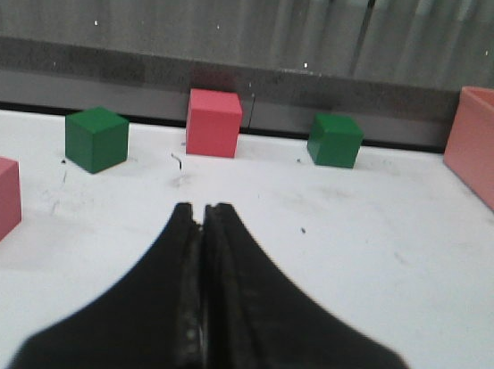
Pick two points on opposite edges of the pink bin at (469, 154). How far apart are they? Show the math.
Real size ≈ 12.8 cm
Edges: (468, 86), (468, 186)
Size in the image = 186 - 86 = 100 px
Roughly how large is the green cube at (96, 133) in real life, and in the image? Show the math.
Real size ≈ 7.3 cm
Edges: (96, 107), (96, 172)
Size in the image = 172 - 107 = 65 px
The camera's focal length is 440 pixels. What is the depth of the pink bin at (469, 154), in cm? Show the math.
Depth = focal length * real size / size in the image = 440 * 12.8 / 100 = 56.3 cm
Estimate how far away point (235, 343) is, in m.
0.066
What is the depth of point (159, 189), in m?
0.451
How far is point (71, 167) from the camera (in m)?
0.466
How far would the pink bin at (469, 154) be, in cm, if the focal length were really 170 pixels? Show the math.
Depth = focal length * real size / size in the image = 170 * 12.8 / 100 = 21.8 cm
